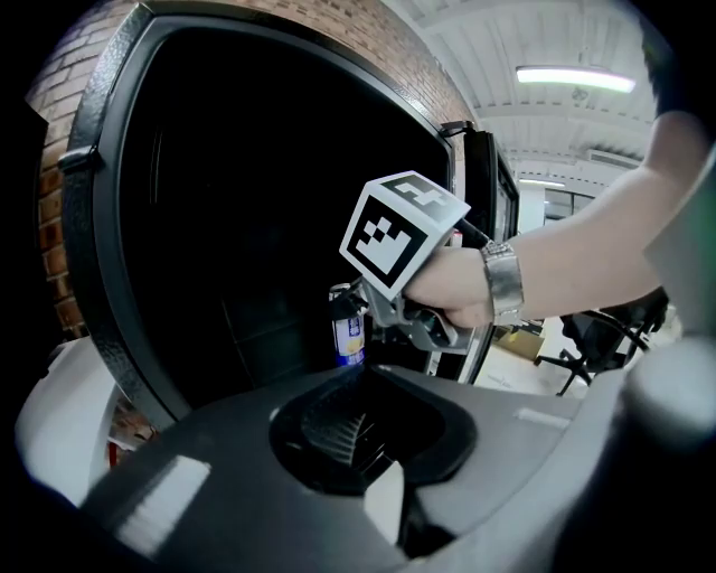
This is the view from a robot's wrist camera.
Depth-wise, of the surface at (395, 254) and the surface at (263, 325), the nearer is the surface at (395, 254).
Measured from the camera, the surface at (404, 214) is 9.5 centimeters away.
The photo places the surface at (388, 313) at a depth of 13.7 centimeters.
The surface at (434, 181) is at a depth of 21.7 centimeters.
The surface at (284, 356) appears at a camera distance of 42.8 centimeters.
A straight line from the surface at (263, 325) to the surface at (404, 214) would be 40.9 centimeters long.
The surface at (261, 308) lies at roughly 36.5 centimeters from the camera.
